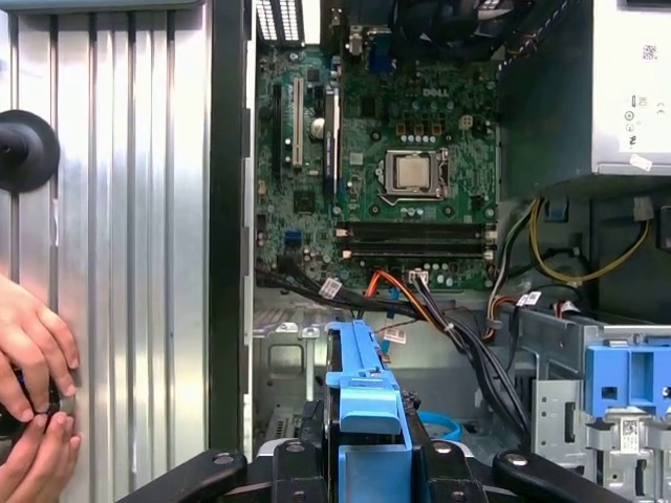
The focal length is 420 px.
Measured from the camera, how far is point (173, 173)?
431mm

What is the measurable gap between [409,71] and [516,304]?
25.5 centimetres

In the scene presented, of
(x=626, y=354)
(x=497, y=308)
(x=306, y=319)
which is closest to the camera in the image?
(x=626, y=354)

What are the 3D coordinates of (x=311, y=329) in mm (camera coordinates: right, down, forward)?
(-15, 48, 278)

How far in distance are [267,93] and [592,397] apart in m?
0.378

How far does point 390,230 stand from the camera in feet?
1.360

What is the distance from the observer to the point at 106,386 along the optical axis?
16.94 inches

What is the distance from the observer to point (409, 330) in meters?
0.442

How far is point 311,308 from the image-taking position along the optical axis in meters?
0.396

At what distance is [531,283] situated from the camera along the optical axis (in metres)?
0.431

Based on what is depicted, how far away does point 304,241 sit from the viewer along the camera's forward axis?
0.416 meters

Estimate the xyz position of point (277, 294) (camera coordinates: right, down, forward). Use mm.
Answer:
(-58, 38, 423)

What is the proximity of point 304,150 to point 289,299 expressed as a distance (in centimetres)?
15.1

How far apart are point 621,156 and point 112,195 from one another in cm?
45.3

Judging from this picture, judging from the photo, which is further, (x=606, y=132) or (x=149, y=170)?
(x=149, y=170)

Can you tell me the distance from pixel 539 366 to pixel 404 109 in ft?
0.890

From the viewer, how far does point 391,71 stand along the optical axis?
0.419 m

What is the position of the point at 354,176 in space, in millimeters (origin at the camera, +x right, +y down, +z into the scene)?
(21, -81, 419)

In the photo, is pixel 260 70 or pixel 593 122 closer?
pixel 593 122

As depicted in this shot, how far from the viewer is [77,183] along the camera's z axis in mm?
428

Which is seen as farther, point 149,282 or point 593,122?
point 149,282

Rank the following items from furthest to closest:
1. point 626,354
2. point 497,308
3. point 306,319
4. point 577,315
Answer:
1. point 497,308
2. point 577,315
3. point 306,319
4. point 626,354

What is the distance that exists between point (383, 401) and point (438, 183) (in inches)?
13.06
